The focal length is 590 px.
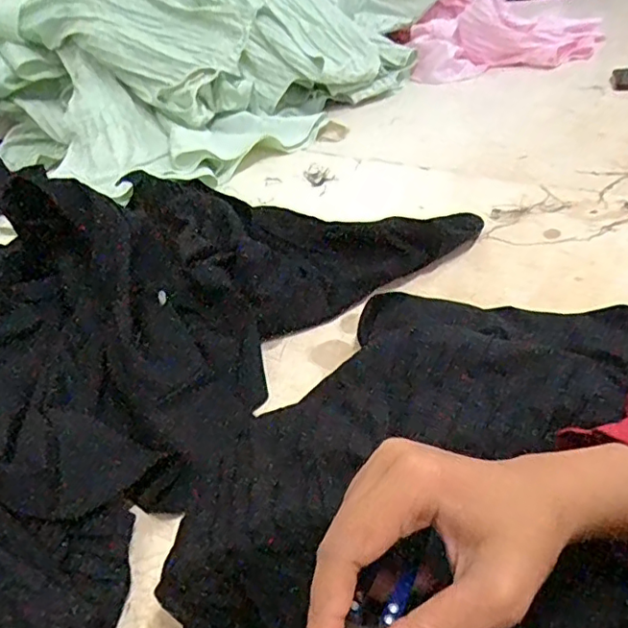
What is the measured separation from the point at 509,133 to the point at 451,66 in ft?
1.10

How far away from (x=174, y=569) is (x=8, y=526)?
4.95 inches

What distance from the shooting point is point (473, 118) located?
2.972 feet

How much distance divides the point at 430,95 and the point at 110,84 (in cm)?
55.9

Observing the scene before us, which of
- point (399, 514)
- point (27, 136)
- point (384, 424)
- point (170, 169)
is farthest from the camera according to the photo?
point (27, 136)

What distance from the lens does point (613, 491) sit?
0.835 feet

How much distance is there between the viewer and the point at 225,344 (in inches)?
20.29

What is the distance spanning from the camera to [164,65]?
0.93 metres

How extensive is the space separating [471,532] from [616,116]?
84.6 cm

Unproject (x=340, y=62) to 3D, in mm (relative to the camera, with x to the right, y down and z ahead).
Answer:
(46, -435, 1006)

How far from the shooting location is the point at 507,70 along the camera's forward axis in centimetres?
110.1

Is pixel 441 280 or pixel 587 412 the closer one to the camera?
pixel 587 412

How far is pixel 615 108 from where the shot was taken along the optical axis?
2.917 feet

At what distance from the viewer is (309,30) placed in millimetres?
1052

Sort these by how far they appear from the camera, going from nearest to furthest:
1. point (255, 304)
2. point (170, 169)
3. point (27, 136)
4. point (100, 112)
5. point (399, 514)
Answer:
point (399, 514) < point (255, 304) < point (170, 169) < point (100, 112) < point (27, 136)

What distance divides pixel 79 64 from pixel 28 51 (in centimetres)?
10.2

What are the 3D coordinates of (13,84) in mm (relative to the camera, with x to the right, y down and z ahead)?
(-528, -403, 1028)

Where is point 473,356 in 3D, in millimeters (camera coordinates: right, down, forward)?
(120, 32, 440)

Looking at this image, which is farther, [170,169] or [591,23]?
[591,23]

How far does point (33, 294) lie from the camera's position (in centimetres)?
54.5

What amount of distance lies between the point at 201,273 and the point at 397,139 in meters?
0.48

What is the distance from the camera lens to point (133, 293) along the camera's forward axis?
536 mm

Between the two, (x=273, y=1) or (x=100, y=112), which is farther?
(x=273, y=1)
